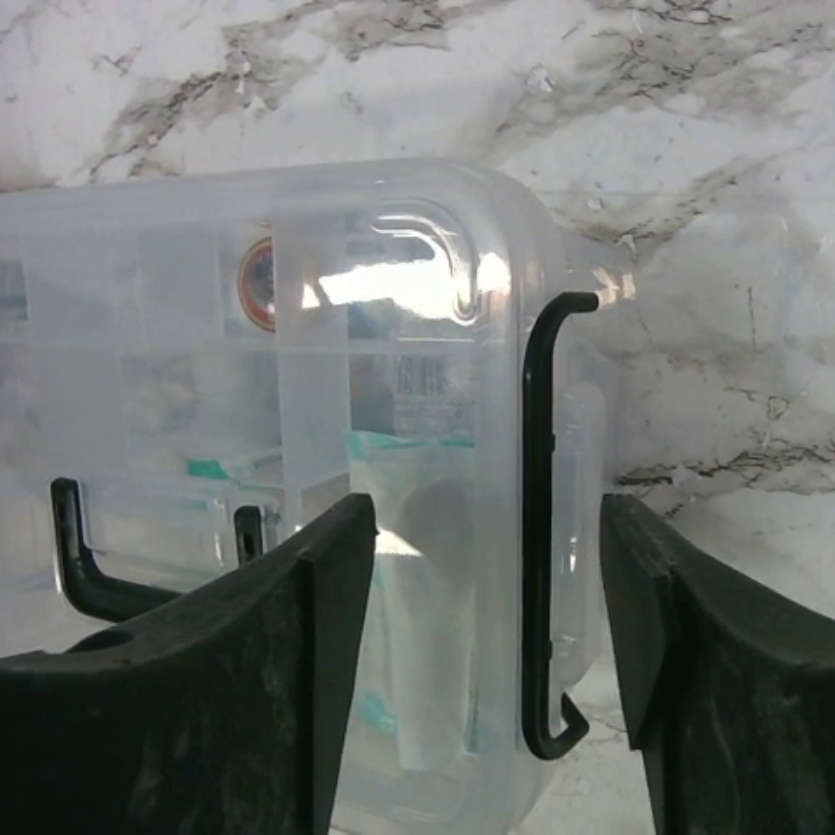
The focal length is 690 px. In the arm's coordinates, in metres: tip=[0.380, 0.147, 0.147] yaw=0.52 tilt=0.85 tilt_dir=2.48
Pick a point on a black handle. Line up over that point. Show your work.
Black handle: pixel (547, 747)
Where the gripper would land: (487, 504)
Gap right in the picture ≈ 0.012 m
Gap up in the picture ≈ -0.057 m
Picture right, in the arm's axes = (cos(yaw), sin(yaw)) = (cos(0.52), sin(0.52)) = (0.868, 0.497)
Picture up, in the arm's axes = (-sin(yaw), cos(yaw)) = (-0.497, 0.868)
Move = gap right · picture right + gap up · picture up = 0.012 · (0.868, 0.497) + (-0.057) · (-0.497, 0.868) = (0.039, -0.044) m
New position = tip + move = (0.380, 0.147) + (0.039, -0.044) = (0.419, 0.103) m
Length of the move = √(0.039² + (-0.044)²) = 0.059 m
Already lined up (within 0.02 m)? 0.059 ≥ 0.02, so no
